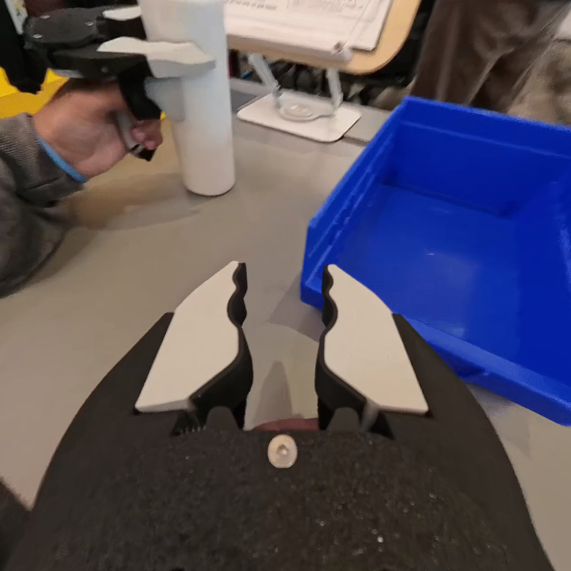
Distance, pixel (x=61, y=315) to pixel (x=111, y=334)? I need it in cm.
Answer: I'd say 5.9 centimeters.
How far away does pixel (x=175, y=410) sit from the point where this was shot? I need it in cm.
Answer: Around 6.0 centimeters.
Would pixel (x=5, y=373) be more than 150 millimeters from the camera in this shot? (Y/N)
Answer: Y
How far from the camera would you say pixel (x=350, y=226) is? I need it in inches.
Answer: Around 11.0 inches.
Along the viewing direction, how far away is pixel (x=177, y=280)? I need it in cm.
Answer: Around 25.8 centimeters.
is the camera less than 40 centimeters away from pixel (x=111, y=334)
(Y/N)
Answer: Y
